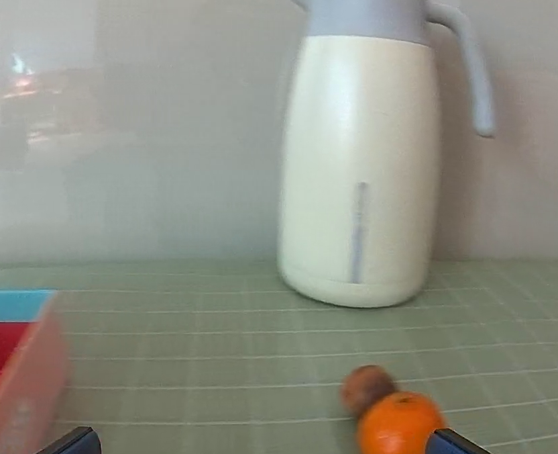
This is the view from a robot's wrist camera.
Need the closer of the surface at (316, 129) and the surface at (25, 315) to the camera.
the surface at (25, 315)
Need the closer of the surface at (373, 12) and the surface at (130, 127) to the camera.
the surface at (373, 12)
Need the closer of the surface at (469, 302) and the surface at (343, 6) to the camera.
the surface at (343, 6)
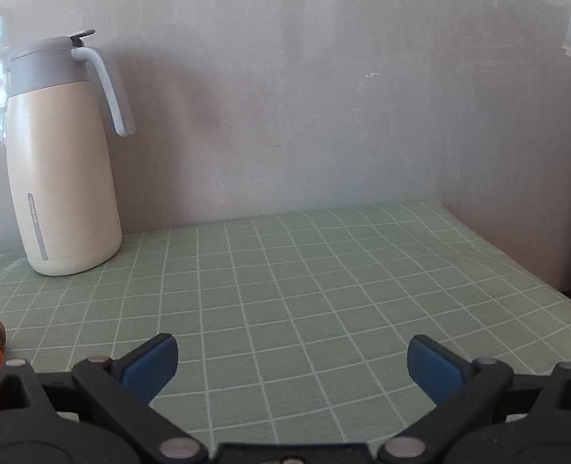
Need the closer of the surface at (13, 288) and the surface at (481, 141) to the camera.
the surface at (13, 288)
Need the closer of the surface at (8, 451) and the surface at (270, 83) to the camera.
the surface at (8, 451)
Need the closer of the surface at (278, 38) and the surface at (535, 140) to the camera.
the surface at (278, 38)
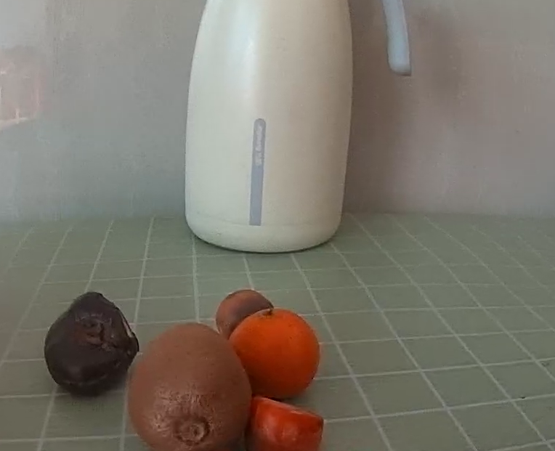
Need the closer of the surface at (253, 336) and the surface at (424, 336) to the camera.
the surface at (253, 336)
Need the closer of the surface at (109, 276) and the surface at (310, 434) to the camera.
the surface at (310, 434)
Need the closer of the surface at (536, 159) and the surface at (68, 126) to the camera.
the surface at (68, 126)
